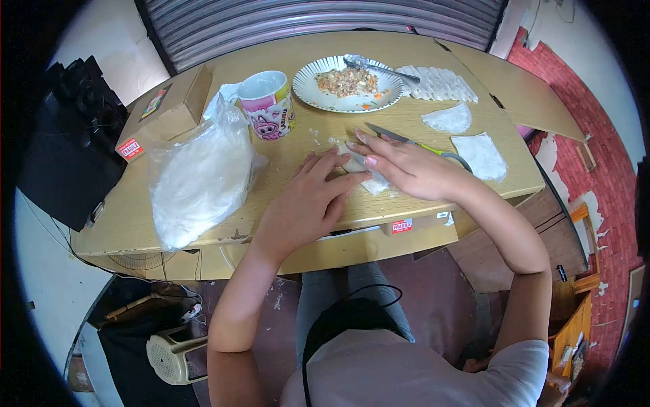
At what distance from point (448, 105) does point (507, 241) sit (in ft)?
1.022

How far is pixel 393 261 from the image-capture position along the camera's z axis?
128.9cm

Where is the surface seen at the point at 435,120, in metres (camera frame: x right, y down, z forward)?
(0.197, -0.171, 0.344)

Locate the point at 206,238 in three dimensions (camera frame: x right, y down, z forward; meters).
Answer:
(-0.191, 0.045, 0.266)

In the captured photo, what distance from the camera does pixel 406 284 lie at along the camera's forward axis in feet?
4.015

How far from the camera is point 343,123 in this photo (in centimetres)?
34.1

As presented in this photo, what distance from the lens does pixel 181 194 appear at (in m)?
0.270

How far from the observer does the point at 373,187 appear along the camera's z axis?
281mm

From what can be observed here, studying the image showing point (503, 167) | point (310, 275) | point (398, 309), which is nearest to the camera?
point (503, 167)

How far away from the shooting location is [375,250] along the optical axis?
2.402 ft

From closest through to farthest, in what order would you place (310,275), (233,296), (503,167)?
(233,296) → (503,167) → (310,275)

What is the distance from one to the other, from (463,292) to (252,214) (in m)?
1.433

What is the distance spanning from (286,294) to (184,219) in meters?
1.078

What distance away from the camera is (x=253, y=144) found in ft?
1.084

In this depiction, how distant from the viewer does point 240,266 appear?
246 millimetres

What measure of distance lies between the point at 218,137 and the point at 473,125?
515 millimetres

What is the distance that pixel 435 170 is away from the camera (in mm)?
227

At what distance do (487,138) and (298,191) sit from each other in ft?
1.287

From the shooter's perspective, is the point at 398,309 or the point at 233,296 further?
the point at 398,309

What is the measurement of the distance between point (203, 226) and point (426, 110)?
1.481 feet

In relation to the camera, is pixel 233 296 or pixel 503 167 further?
pixel 503 167

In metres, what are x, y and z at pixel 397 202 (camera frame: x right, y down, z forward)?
(0.089, -0.008, 0.285)
